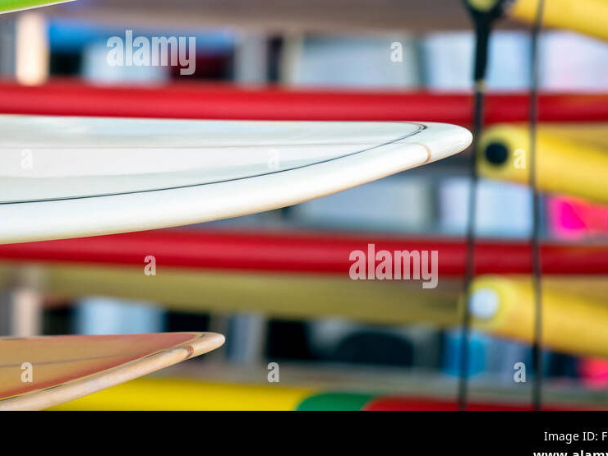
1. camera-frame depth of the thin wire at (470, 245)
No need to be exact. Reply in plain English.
Roughly 6 feet.
